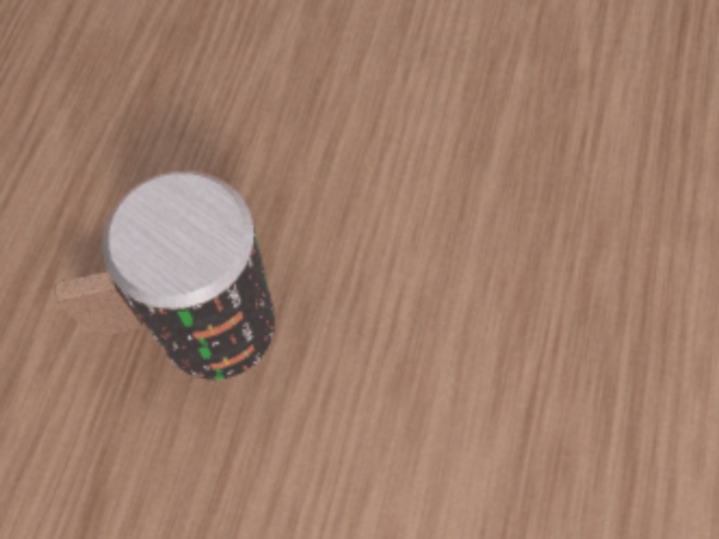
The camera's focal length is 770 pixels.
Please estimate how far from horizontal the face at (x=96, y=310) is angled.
90 degrees

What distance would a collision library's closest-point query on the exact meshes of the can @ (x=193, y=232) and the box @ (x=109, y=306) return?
0.4 inches

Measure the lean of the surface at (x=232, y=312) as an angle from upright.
0 degrees

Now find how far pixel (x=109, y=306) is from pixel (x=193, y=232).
4.0 inches

